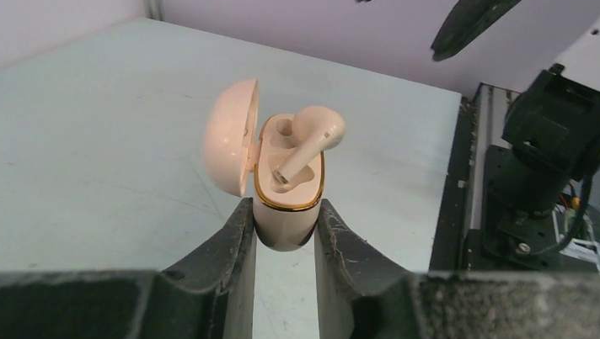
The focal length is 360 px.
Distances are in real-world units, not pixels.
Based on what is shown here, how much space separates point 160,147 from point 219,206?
0.434 ft

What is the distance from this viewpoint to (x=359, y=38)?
2.279 ft

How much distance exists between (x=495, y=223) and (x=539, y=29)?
1.271 feet

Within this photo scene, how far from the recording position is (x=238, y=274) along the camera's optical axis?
78mm

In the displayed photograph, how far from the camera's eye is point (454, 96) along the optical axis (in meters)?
0.620

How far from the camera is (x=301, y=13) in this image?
2.333 ft

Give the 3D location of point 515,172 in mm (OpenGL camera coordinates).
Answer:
(224, -2, -378)

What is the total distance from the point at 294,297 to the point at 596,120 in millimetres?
294

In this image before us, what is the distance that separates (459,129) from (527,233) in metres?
0.219

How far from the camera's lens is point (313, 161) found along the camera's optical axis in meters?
0.122

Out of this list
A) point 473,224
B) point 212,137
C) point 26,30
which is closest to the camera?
point 212,137

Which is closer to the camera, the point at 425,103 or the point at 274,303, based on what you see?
the point at 274,303

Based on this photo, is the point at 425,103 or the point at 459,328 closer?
the point at 459,328

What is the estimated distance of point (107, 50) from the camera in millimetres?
657

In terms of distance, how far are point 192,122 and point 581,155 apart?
439 mm

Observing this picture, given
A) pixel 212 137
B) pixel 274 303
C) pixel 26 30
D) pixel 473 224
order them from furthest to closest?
pixel 26 30 > pixel 473 224 > pixel 274 303 > pixel 212 137

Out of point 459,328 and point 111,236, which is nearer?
point 459,328

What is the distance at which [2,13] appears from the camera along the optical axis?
22.22 inches

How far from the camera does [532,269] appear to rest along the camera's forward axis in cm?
34.2

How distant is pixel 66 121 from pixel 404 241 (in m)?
0.458

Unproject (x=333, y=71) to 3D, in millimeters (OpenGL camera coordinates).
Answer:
(60, 178, -655)

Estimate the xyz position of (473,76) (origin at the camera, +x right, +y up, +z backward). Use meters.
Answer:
(0.316, 0.170, -0.659)

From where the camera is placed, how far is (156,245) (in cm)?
34.1
